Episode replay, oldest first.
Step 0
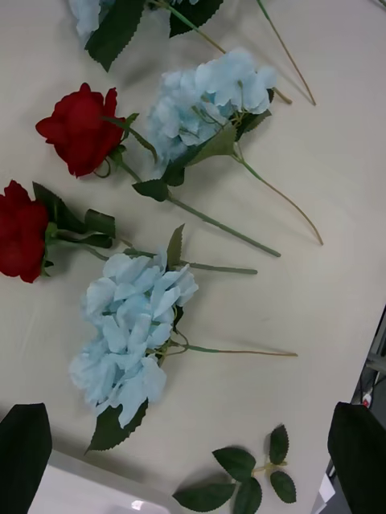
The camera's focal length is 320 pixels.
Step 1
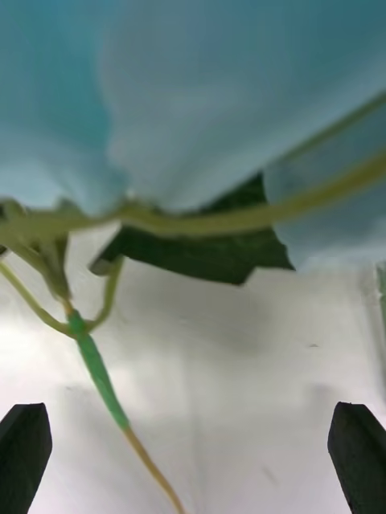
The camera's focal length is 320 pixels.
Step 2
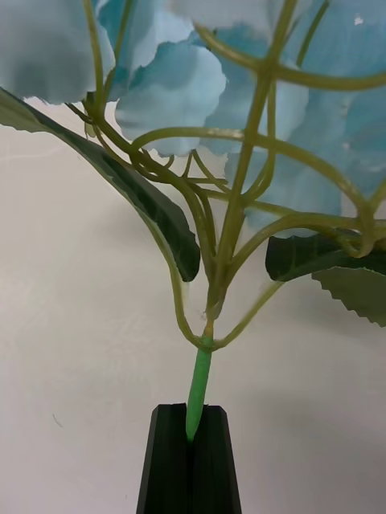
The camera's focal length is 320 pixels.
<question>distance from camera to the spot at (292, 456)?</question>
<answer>17.5 cm</answer>
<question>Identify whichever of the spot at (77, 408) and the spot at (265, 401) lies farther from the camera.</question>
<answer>the spot at (77, 408)</answer>
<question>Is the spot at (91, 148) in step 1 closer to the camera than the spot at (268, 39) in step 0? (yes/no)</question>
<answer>yes</answer>
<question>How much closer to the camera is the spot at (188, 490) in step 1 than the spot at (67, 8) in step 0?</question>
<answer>21.1 cm</answer>
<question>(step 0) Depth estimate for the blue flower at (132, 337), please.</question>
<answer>22.7 cm</answer>
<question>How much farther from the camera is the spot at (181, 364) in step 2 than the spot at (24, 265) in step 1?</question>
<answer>7.3 cm</answer>
